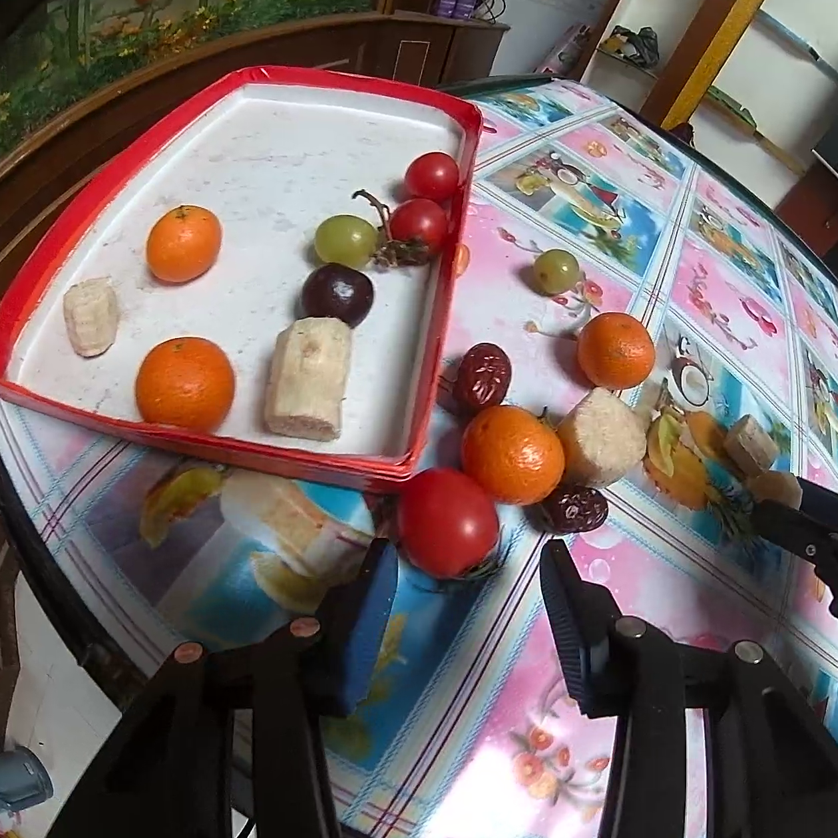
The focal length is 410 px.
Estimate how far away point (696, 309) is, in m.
0.24
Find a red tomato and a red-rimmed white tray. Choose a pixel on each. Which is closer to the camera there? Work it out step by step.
Red tomato: at (446, 519), depth ~ 11.2 cm
Red-rimmed white tray: at (273, 149), depth ~ 18.4 cm
Depths: 11.2 < 18.4
Answer: red tomato
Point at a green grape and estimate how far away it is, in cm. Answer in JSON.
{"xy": [347, 239], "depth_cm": 14.8}
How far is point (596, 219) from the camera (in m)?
0.25
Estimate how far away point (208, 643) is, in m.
0.09
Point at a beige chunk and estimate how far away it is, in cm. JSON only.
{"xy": [602, 434], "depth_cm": 13.5}
